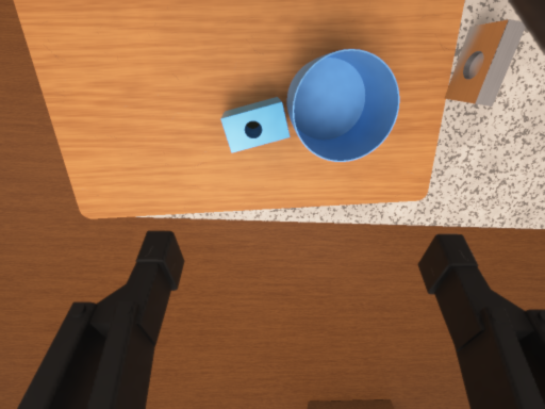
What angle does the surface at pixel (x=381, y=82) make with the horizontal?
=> 88°
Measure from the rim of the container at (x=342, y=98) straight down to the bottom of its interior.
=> 10 centimetres
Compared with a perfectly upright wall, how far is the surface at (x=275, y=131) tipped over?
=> 90°
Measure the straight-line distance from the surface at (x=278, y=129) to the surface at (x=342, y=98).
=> 13 centimetres
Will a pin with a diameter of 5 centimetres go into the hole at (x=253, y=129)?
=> No
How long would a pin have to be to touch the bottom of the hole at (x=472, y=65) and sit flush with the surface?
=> 1 centimetre
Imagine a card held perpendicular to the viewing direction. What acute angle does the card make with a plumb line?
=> 66°
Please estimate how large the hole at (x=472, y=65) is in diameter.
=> 4 centimetres
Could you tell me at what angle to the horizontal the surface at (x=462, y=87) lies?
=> 90°
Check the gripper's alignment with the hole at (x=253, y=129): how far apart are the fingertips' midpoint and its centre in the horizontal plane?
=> 2 centimetres
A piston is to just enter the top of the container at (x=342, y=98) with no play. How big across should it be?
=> 13 centimetres
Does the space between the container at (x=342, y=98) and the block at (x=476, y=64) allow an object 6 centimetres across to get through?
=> Yes
